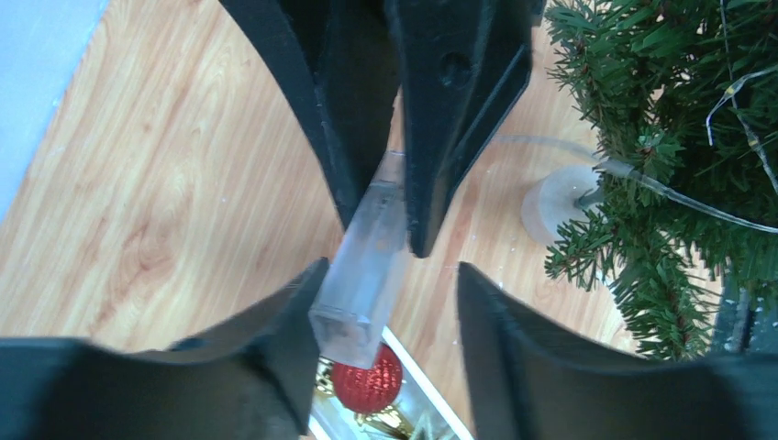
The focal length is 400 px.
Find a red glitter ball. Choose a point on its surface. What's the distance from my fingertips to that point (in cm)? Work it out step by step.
Where the fingertips would meet: pixel (392, 270), depth ≈ 14.9 cm
Red glitter ball: pixel (365, 387), depth ≈ 30.3 cm
Forward = object depth - fingertip depth = 30.3 - 14.9 = 15.4 cm
Right of the fingertips ≈ -2.2 cm
Down from the fingertips ≈ 10.8 cm
Total distance = √(forward² + right² + down²) = √(15.4² + (-2.2)² + 10.8²) = 18.9 cm
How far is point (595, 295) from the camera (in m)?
0.389
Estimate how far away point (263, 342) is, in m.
0.077
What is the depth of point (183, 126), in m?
0.408
